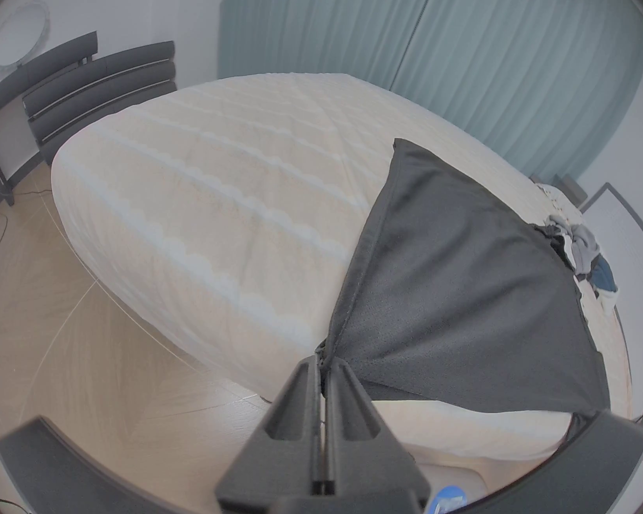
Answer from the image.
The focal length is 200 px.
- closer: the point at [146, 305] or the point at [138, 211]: point at [138, 211]
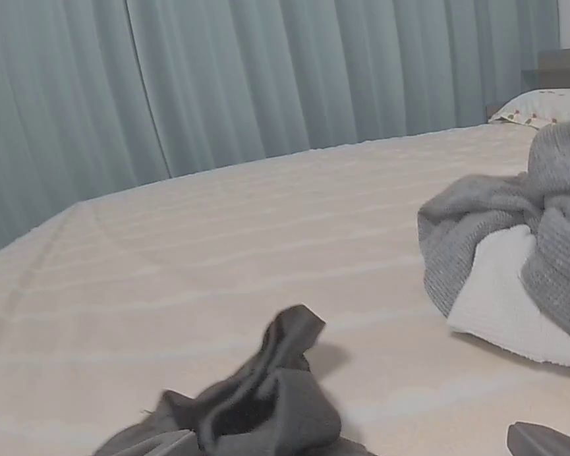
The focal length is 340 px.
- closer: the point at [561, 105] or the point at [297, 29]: point at [561, 105]
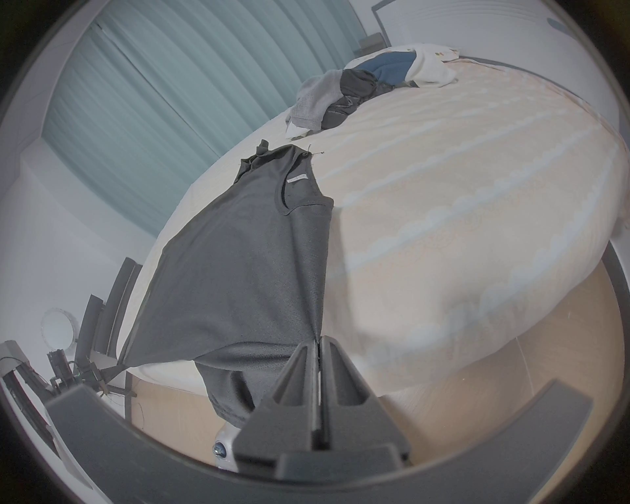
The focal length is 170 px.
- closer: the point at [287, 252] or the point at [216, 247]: point at [287, 252]
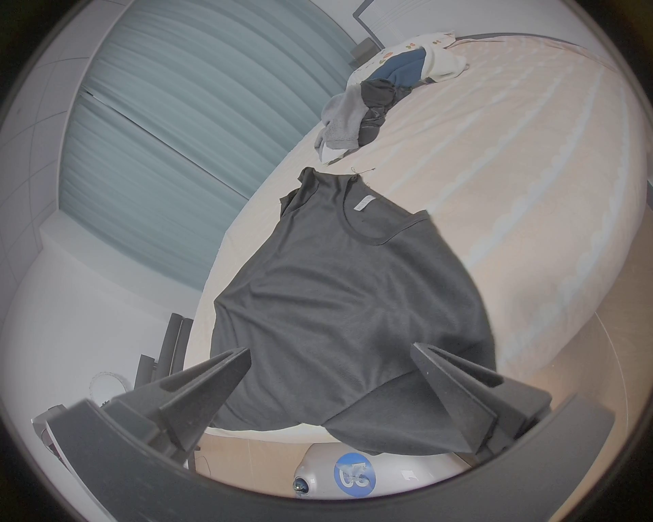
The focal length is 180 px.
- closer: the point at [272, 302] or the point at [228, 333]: point at [272, 302]
